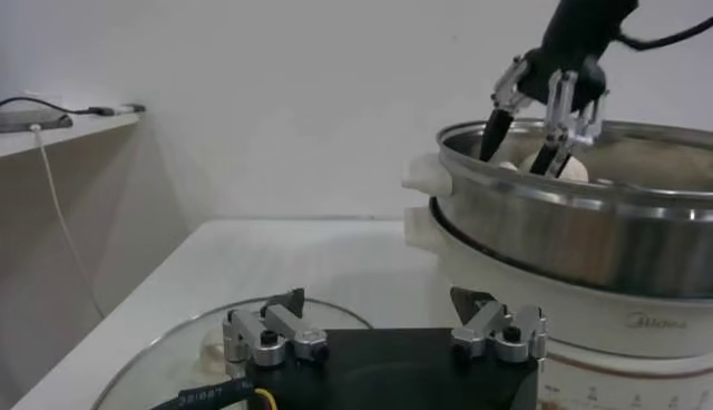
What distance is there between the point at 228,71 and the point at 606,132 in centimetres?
57.1

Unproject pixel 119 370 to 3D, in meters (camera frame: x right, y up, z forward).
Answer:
(-0.241, -0.162, 0.362)

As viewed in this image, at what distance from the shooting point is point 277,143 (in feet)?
2.193

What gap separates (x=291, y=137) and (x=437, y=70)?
10.98 inches

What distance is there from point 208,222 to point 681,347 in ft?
2.274

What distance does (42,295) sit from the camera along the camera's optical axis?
803 millimetres

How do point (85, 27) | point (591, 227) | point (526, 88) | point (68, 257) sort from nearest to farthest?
point (591, 227), point (526, 88), point (85, 27), point (68, 257)

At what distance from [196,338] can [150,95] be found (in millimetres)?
455

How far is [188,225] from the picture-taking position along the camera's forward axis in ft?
2.406

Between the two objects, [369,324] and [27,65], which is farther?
[27,65]

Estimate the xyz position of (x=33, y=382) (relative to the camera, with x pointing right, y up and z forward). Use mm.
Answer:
(-809, -432, 902)

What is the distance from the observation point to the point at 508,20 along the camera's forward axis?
1.892ft

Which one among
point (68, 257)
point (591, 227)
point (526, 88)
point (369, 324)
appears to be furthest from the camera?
point (68, 257)

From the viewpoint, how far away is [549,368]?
0.277 m

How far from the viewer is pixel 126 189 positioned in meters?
0.709

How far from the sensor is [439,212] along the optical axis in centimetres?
35.6

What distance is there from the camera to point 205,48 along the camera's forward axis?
0.611m

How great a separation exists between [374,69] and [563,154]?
16.00 inches

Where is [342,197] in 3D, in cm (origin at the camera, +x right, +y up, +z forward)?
(-3.4, 2.1, 70.5)

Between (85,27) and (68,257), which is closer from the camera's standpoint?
(85,27)

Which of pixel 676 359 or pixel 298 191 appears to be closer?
pixel 676 359

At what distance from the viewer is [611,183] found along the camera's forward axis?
17.09 inches

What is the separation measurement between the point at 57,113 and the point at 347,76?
1.413 ft
